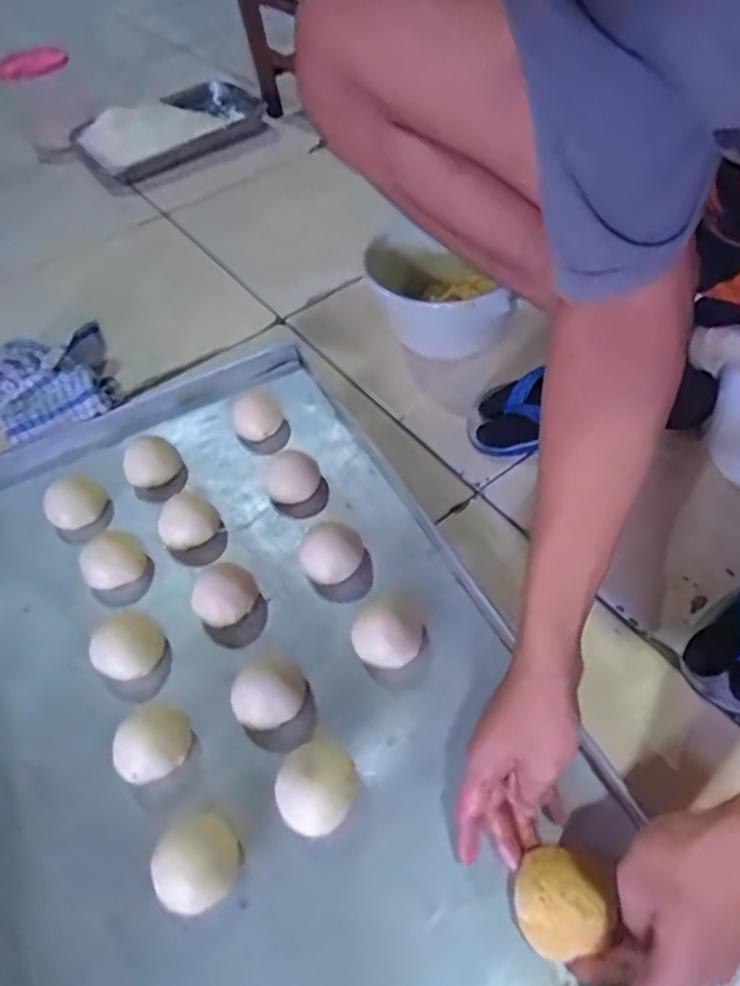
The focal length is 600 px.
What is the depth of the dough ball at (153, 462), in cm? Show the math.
Edge pixels: (122, 463), (183, 463)
Physical span ≈ 6.7 cm
Span in the image = 183 − 122 = 61 px
Distance = focal length × physical span ÷ span in the image = 600 × 6.7 ÷ 61 = 65.9 cm
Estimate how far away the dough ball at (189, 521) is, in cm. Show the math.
Edge pixels: (157, 521), (222, 521)
Physical span ≈ 6.6 cm
Span in the image = 222 − 157 = 65 px
Distance = focal length × physical span ÷ span in the image = 600 × 6.6 ÷ 65 = 60.9 cm
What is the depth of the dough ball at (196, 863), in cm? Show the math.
Edge pixels: (196, 811), (196, 915)
Physical span ≈ 7.4 cm
Span in the image = 915 − 811 = 104 px
Distance = focal length × physical span ÷ span in the image = 600 × 7.4 ÷ 104 = 42.7 cm
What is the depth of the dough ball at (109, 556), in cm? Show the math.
Edge pixels: (79, 559), (149, 560)
Physical span ≈ 6.9 cm
Span in the image = √((149 − 79)² + (560 − 559)²) = 70 px
Distance = focal length × physical span ÷ span in the image = 600 × 6.9 ÷ 70 = 59.1 cm
